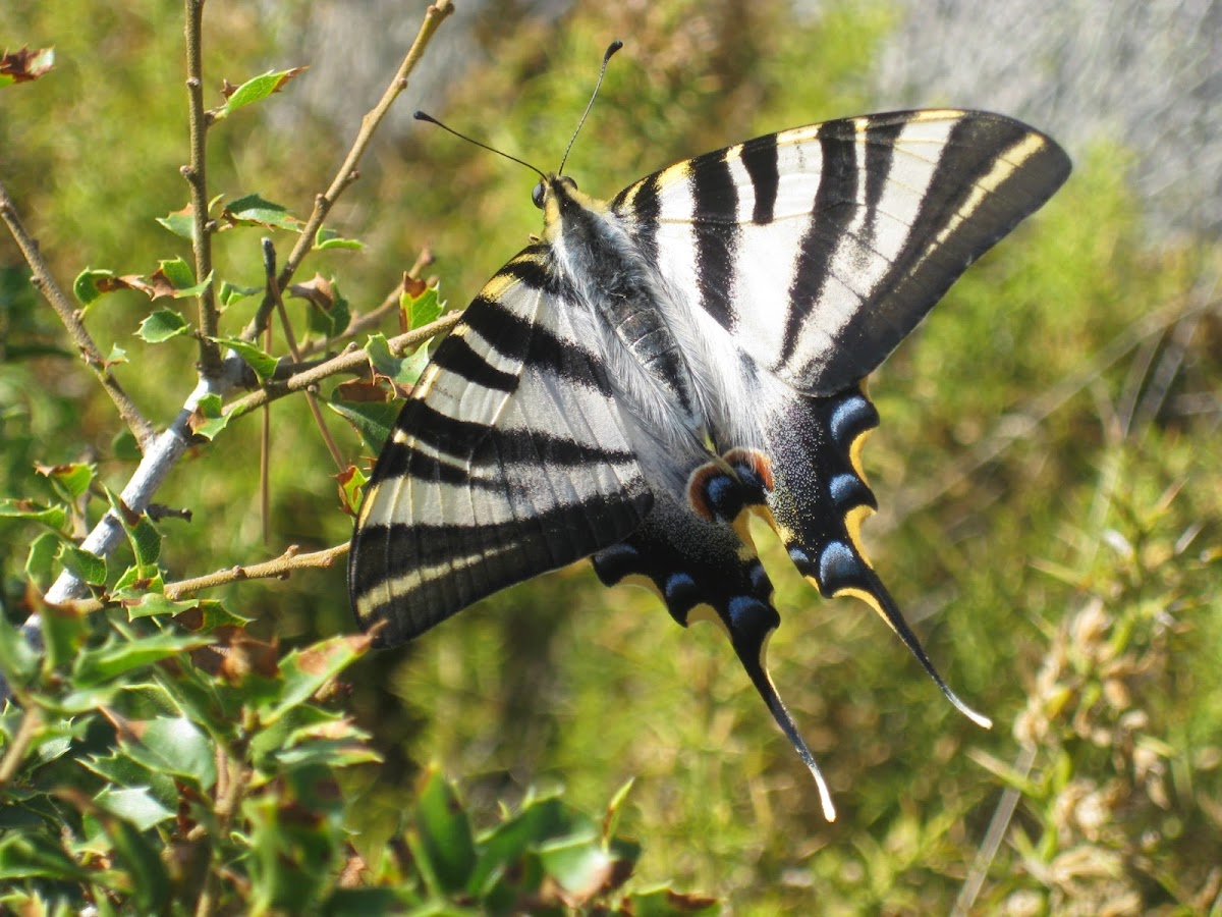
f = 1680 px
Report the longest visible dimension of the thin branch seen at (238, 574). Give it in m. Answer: 0.019 m
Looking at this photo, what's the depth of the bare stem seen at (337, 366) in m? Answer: 0.112 m
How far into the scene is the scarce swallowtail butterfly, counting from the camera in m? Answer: 0.151 m
